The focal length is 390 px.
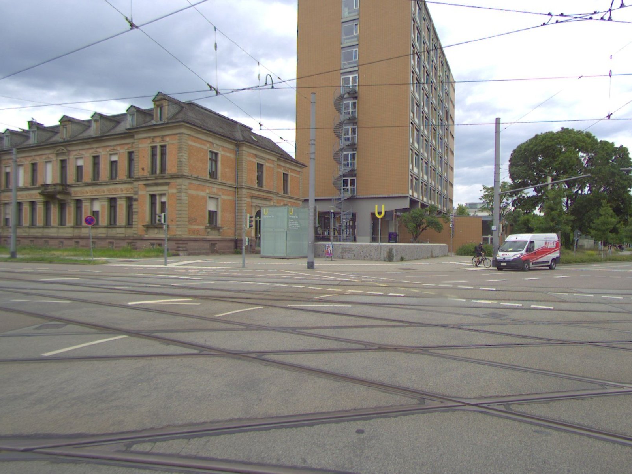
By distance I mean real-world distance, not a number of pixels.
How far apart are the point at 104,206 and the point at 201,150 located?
38.5 ft

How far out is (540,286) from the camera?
12.4 metres

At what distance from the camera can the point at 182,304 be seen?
8.77m

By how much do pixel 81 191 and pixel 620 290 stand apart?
44627 millimetres

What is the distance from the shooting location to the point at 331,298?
32.1 feet

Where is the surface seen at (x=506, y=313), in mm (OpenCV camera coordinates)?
(3940, 1524, 7786)

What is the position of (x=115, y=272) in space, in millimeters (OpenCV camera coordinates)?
(-8162, 1403, 16515)

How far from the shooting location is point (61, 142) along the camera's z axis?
4222cm

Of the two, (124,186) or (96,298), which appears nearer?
(96,298)

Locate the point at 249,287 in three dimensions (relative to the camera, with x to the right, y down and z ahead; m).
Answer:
(-1.96, 1.45, 11.75)

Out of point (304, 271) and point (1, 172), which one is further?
point (1, 172)

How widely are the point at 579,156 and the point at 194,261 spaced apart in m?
57.5

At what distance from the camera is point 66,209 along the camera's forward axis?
41988 mm

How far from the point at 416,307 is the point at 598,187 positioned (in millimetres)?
65786

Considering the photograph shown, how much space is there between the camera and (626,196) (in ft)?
179

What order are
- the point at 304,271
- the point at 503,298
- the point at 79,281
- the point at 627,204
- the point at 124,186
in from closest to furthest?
1. the point at 503,298
2. the point at 79,281
3. the point at 304,271
4. the point at 124,186
5. the point at 627,204

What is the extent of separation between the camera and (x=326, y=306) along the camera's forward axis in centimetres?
858

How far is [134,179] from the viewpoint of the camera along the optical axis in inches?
1423

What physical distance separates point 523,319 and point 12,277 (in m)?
16.3

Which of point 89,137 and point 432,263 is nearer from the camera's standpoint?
point 432,263

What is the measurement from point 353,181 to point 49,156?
1419 inches

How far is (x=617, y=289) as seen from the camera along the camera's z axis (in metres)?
11.6

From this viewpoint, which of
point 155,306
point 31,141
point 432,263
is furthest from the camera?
point 31,141
